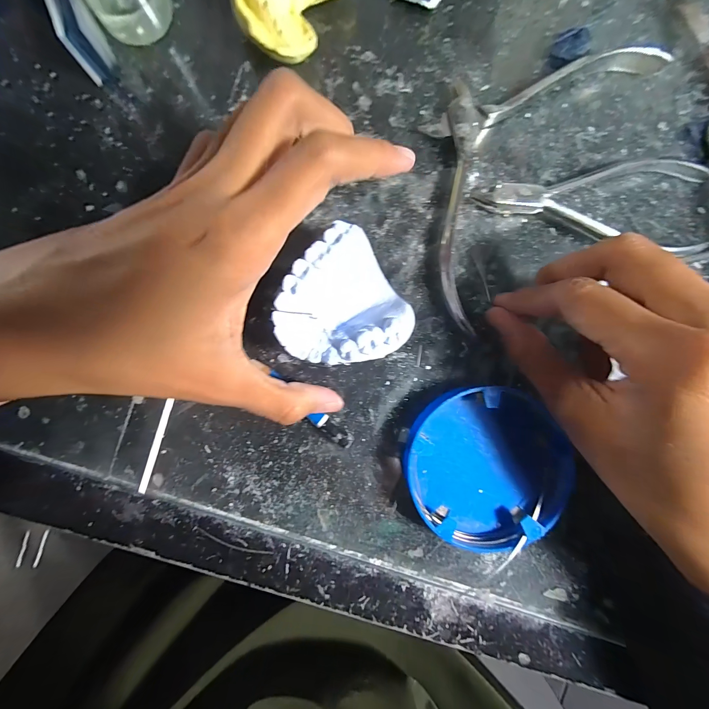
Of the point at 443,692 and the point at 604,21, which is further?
the point at 443,692

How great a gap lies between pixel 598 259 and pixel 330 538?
0.180m

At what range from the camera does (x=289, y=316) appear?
5.40 inches

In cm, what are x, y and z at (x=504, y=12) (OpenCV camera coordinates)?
(7.8, -17.8, 15.9)

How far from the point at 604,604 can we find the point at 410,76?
0.992 ft

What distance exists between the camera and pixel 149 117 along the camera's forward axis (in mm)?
155

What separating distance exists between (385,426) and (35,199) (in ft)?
0.692

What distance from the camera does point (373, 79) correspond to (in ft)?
0.515

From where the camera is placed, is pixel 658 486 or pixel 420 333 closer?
pixel 658 486

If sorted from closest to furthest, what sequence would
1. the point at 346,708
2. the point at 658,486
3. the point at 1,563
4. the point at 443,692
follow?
the point at 658,486 < the point at 346,708 < the point at 443,692 < the point at 1,563

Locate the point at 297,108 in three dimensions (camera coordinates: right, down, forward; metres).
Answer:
(-0.019, -0.084, 0.104)

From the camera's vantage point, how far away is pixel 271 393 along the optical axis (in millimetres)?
125

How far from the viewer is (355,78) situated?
0.157 metres

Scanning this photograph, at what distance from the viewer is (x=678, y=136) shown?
160 millimetres

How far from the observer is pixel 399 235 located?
0.160 m

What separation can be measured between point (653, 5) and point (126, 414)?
0.345m

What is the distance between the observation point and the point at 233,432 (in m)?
0.162

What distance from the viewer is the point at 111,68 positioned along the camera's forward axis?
15.1 centimetres

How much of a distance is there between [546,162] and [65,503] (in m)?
0.311

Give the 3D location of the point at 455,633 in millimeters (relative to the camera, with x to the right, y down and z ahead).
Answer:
(55, 153, 168)

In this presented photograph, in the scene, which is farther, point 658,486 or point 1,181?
point 1,181

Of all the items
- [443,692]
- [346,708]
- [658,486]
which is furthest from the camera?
[443,692]

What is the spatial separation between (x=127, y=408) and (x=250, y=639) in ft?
0.516
